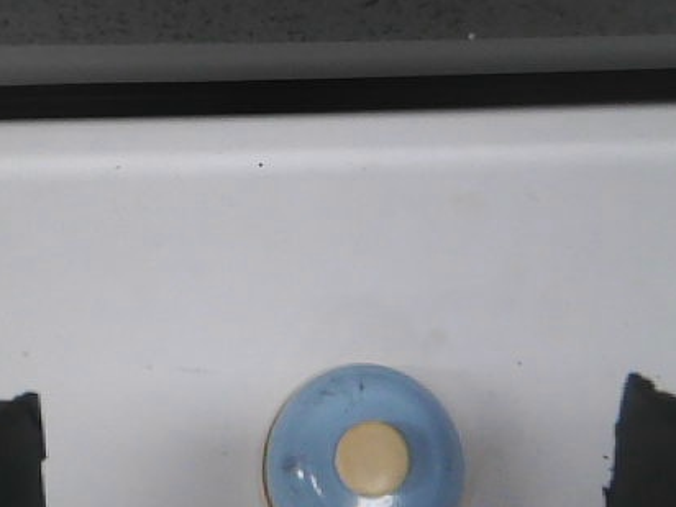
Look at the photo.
1. How far is point column 66, row 202 from me, looking through this camera?
[1] 59.7 cm
[2] 27.8 cm
2
2. what is distance of point column 68, row 274 to the camera
[1] 13.2 cm
[2] 27.0 cm
[3] 55.5 cm
2
3. Looking at this photo, what's the depth of point column 493, row 141?
[1] 30.0 cm
[2] 14.6 cm
1
4. How far is point column 647, row 338 from where the picture was taken?
[1] 27.9 cm
[2] 15.8 cm
[3] 8.9 cm
1
5. Point column 61, row 322 — depth?
[1] 57.3 cm
[2] 26.5 cm
[3] 38.9 cm
2
